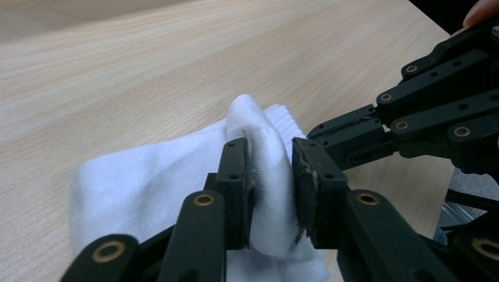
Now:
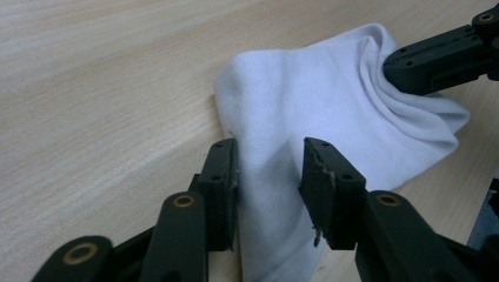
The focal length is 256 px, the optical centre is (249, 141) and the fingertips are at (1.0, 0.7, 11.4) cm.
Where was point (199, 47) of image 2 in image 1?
[68, 143]
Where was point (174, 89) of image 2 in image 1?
[20, 204]
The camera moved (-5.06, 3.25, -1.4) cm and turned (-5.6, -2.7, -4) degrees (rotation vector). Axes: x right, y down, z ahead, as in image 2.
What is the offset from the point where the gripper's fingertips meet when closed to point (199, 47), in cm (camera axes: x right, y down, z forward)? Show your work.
Match in image 1: (68, 143)
Lens distortion: small
Without the rotation = (68, 143) rotated by (5.6, 2.7, 4) degrees = (86, 106)
Disparity in x = 86 - 199 = -113 px
Pixels from centre = 86 - 249 = -163 px
Depth = (focal length * move right - pixels from centre * move ahead) / disparity = (256 * (-5.06) - (-163) * (-1.4)) / (-113) = (-1295.36 - 228.2) / (-113) = -1523.56 / (-113) = 13.5 cm
Right of the camera = (x - centre x) * depth / focal length = (199 - 249) * 13.5 / 256 = -2.6 cm
Down from the camera = (y - centre y) * depth / focal length = (47 - 141) * 13.5 / 256 = -5.0 cm
From the fingertips = (right, down, depth) - fingertips = (-2.6, -5.0, 13.5) - (1.0, 0.7, 11.4) = (-3.6, -5.7, 2.1) cm
Would the fingertips close on that exact spot? no
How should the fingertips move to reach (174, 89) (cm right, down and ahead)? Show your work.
Match in image 1: (20, 204)
Lens distortion: small
Without the rotation = (20, 204) rotated by (5.6, 2.7, 4) degrees = (41, 161)
Disparity in x = 41 - 174 = -133 px
Pixels from centre = 41 - 249 = -208 px
Depth = (focal length * move right - pixels from centre * move ahead) / disparity = (256 * (-5.06) - (-208) * (-1.4)) / (-133) = (-1295.36 - 291.2) / (-133) = -1586.56 / (-133) = 11.9 cm
Right of the camera = (x - centre x) * depth / focal length = (174 - 249) * 11.9 / 256 = -3.5 cm
Down from the camera = (y - centre y) * depth / focal length = (89 - 141) * 11.9 / 256 = -2.4 cm
From the fingertips = (right, down, depth) - fingertips = (-3.5, -2.4, 11.9) - (1.0, 0.7, 11.4) = (-4.5, -3.1, 0.5) cm
Would the fingertips close on that exact spot? no
